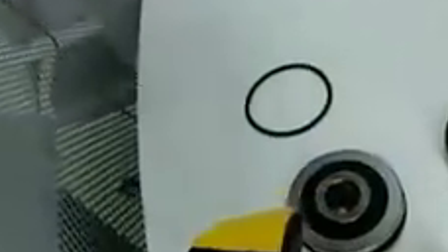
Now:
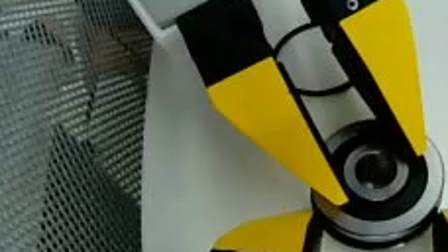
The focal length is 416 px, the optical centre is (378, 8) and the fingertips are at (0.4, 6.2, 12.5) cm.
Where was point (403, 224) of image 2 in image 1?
[373, 239]
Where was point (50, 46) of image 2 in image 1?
[43, 113]
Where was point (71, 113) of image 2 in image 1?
[73, 174]
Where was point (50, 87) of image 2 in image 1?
[49, 152]
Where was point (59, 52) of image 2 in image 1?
[53, 118]
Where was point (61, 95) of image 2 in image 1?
[61, 159]
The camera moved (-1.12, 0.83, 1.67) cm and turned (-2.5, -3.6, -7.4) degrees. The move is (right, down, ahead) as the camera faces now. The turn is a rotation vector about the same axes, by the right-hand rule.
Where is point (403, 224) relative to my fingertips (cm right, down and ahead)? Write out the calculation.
Match in image 1: (373, 239)
Lens distortion: too large to triangulate
Depth ~ 10.8 cm
Right of the camera ~ 0.7 cm
Down from the camera ~ 6.2 cm
From the fingertips = (right, down, depth) - fingertips = (0.7, 6.2, 10.8) - (0.4, 6.2, 12.5) = (0.3, 0.0, -1.7) cm
Is that point where the fingertips would close? yes
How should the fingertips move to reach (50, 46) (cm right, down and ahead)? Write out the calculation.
Match in image 1: (43, 113)
Lens distortion: too large to triangulate
Depth ~ 15.8 cm
Right of the camera ~ -16.2 cm
Down from the camera ~ 1.8 cm
From the fingertips = (right, down, depth) - fingertips = (-16.2, 1.8, 15.8) - (0.4, 6.2, 12.5) = (-16.6, -4.4, 3.3) cm
Is that point where the fingertips would close? no
